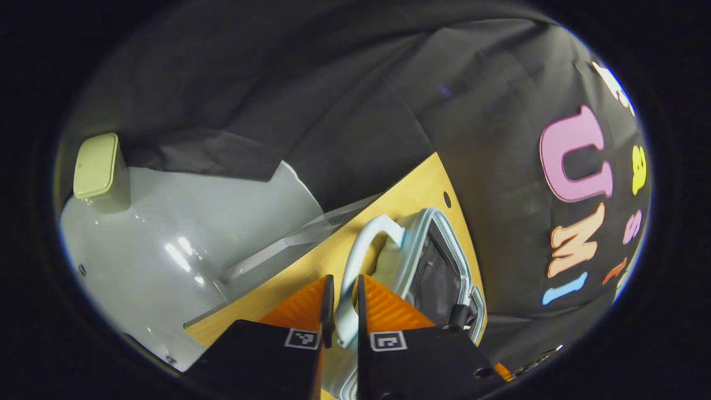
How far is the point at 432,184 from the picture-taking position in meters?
0.478

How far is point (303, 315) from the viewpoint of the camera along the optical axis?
8.3 centimetres

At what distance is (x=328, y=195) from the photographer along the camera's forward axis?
36.24 inches

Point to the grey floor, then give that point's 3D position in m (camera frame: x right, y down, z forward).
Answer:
(202,230), at (-0.542, 0.126, 0.553)

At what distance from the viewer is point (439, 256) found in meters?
0.281

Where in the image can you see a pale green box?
(96,167)

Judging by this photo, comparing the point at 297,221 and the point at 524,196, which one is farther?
the point at 297,221

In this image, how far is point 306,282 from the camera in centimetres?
15.5

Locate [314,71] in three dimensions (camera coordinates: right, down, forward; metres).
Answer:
(-0.106, -0.383, 0.417)

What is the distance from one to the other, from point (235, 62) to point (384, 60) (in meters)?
0.400

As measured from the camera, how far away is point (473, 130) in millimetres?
509

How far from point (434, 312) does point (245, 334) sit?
0.261m

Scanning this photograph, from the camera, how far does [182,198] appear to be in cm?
51.9

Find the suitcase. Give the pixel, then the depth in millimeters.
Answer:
(418, 242), 197 millimeters

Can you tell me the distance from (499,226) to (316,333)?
2.398 ft

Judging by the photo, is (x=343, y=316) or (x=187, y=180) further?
(x=187, y=180)

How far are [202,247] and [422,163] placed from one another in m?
0.761

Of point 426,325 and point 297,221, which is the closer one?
point 426,325

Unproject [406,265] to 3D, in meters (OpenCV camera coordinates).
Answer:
(0.048, 0.070, 0.175)

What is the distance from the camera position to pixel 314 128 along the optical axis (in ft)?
2.302
